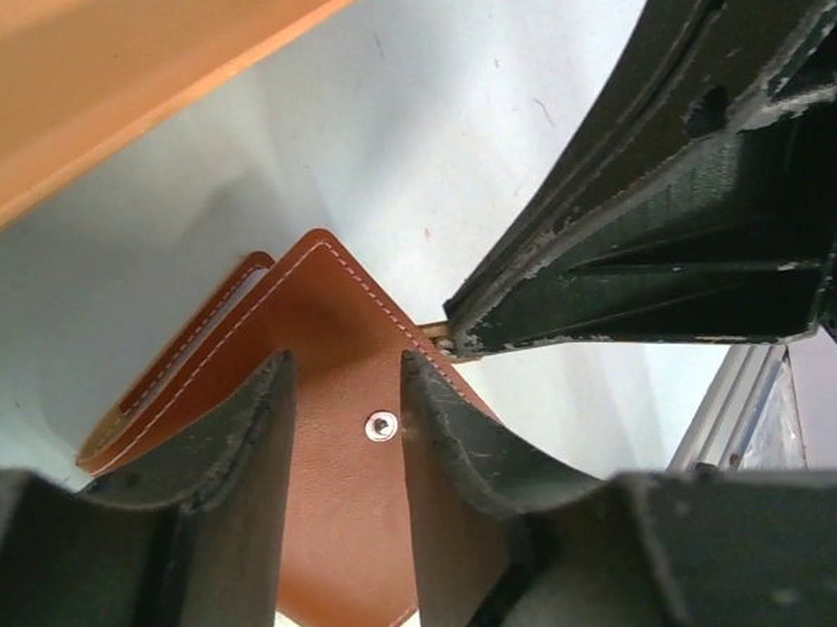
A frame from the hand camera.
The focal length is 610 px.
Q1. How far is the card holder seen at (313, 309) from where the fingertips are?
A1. 0.016 metres.

